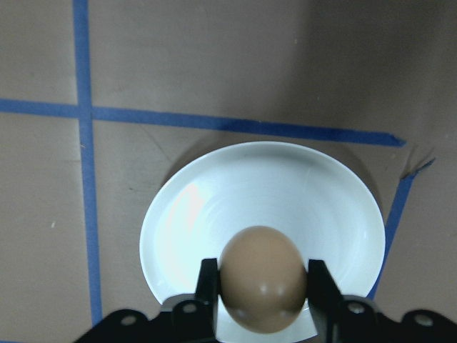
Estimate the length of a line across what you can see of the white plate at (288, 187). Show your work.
Actual size ≈ 17.1 cm
Edges: (143, 224), (381, 216)
Size in the image = √((381 - 143)² + (224 - 216)²) = 238 px
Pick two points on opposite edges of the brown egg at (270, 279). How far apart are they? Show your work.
Actual size ≈ 3.7 cm
Edges: (221, 279), (306, 279)
Size in the image = 306 - 221 = 85 px
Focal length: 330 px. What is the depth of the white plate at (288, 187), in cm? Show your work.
Distance from the camera = focal length · actual size / size in the image = 330 · 17.1 / 238 = 23.7 cm
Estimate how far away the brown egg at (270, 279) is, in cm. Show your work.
Distance from the camera = focal length · actual size / size in the image = 330 · 3.7 / 85 = 14.4 cm
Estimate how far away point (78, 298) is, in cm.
29.1
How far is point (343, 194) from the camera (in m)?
0.239
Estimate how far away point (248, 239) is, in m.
0.150
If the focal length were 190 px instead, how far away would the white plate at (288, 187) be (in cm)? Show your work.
Distance from the camera = focal length · actual size / size in the image = 190 · 17.1 / 238 = 13.7 cm
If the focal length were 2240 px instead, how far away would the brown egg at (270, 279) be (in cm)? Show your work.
Distance from the camera = focal length · actual size / size in the image = 2240 · 3.7 / 85 = 97.5 cm
